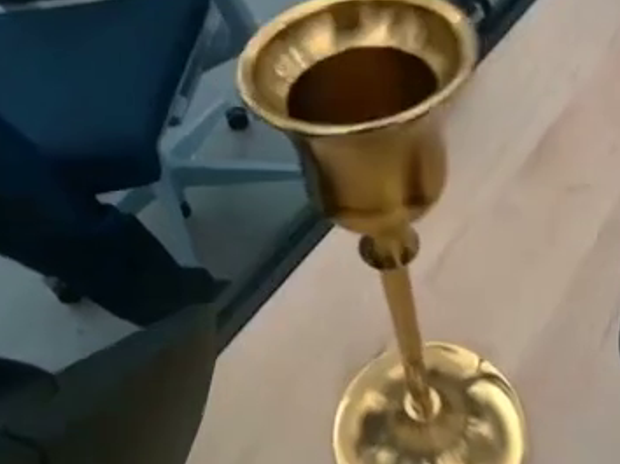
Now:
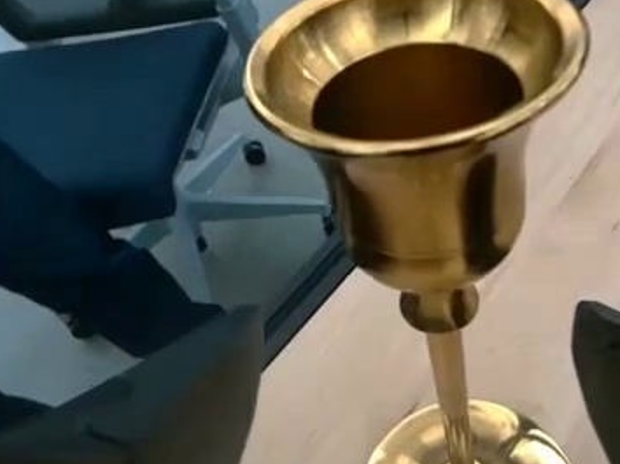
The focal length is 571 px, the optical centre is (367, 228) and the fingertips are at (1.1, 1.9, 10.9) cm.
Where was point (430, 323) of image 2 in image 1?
[383, 262]
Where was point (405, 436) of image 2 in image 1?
[374, 374]
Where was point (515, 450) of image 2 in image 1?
[473, 387]
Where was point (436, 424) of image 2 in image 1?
[399, 360]
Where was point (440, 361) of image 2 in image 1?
[394, 299]
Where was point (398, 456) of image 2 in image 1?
[367, 391]
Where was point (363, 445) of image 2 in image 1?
[337, 383]
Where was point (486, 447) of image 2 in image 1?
[445, 382]
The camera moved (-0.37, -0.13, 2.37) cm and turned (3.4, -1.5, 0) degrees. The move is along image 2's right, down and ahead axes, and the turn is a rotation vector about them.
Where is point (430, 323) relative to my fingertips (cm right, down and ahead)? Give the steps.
In image 1: (383, 262)
Lens distortion: small
Without the rotation = (383, 262) rotated by (-3.4, 1.5, 0) degrees = (398, 296)
Shift in x = 398 - 430 = -32 px
Pixels from centre = 398 - 367 = 31 px
Depth = (focal length * move right - pixels from centre * move ahead) / shift = (571 * (-0.37) - 31 * 2.37) / (-32) = (-211.27 - 73.47) / (-32) = -284.74 / (-32) = 8.9 cm
Right of the camera = (x - centre x) * depth / focal length = (430 - 367) * 8.9 / 571 = 1.0 cm
Down from the camera = (y - centre y) * depth / focal length = (323 - 228) * 8.9 / 571 = 1.5 cm
Offset = (right, down, depth) - fingertips = (1.0, 1.5, 8.9) - (1.1, 1.9, 10.9) = (-0.1, -0.4, -2.0) cm
If I closed now, would that point be between the fingertips? maybe
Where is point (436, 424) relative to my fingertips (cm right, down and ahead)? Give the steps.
In image 1: (399, 360)
Lens distortion: small, but the parallax is too slight for a reliable depth
Depth by eye ≈ 18.4 cm
Right of the camera = (x - centre x) * depth / focal length = (436 - 367) * 18.4 / 571 = 2.2 cm
Down from the camera = (y - centre y) * depth / focal length = (424 - 228) * 18.4 / 571 = 6.3 cm
Offset = (right, down, depth) - fingertips = (2.2, 6.3, 18.4) - (1.1, 1.9, 10.9) = (1.1, 4.4, 7.5) cm
If I closed now, would that point be between the fingertips? no
